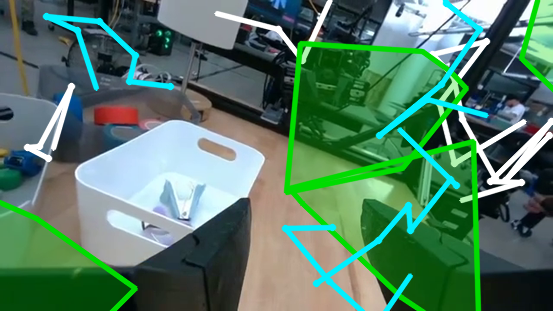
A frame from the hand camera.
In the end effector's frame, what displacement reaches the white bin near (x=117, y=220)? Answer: left: 15.2 cm, down: 7.8 cm and forward: 11.2 cm
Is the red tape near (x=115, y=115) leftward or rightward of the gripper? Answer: left
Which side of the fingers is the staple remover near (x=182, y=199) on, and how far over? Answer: left: 12.5 cm
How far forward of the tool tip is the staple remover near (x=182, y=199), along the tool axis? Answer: 19.9 cm
